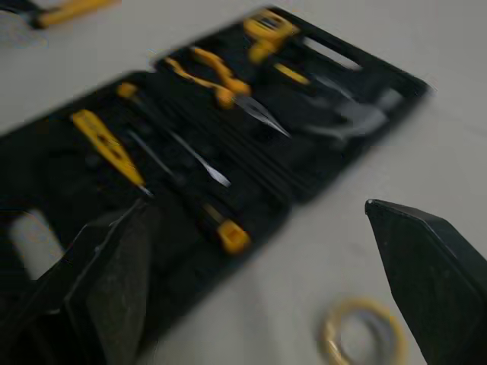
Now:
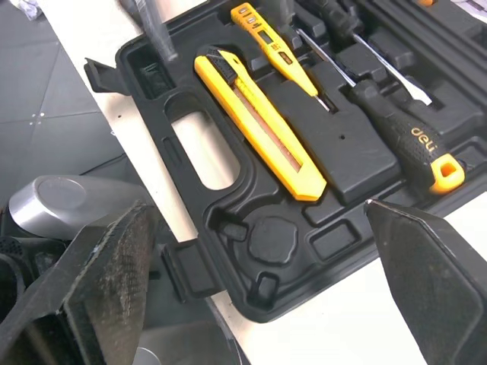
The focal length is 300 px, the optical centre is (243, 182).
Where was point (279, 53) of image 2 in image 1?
[111, 151]
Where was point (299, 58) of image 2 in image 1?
[128, 154]
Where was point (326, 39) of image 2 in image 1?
[152, 137]
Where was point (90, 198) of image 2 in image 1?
out of view
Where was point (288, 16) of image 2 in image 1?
[121, 119]
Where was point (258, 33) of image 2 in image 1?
[93, 134]
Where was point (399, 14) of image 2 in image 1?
[204, 117]
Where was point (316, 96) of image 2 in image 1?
[140, 185]
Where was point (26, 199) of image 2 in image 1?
out of view
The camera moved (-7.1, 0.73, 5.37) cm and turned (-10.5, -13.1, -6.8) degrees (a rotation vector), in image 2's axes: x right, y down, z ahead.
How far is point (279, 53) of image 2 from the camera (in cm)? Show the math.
In image 1: (111, 151)
Lens distortion: small
Without the rotation = (111, 151) rotated by (10.5, 13.1, 6.8) degrees = (191, 87)
Parallax in x = 191 - 279 = -88 px
Pixels from centre = 191 - 243 = -52 px
Depth = (focal length * move right - pixels from centre * move ahead) / parallax = (300 * (-7.1) - (-52) * 5.37) / (-88) = (-2130 - (-279.24)) / (-88) = -1850.76 / (-88) = 21.0 cm
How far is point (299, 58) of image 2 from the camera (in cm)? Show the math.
In image 1: (128, 154)
Lens distortion: small
Without the rotation = (128, 154) rotated by (10.5, 13.1, 6.8) degrees = (206, 91)
Parallax in x = 206 - 299 = -93 px
Pixels from centre = 206 - 243 = -37 px
Depth = (focal length * move right - pixels from centre * move ahead) / parallax = (300 * (-7.1) - (-37) * 5.37) / (-93) = (-2130 - (-198.69)) / (-93) = -1931.31 / (-93) = 20.8 cm
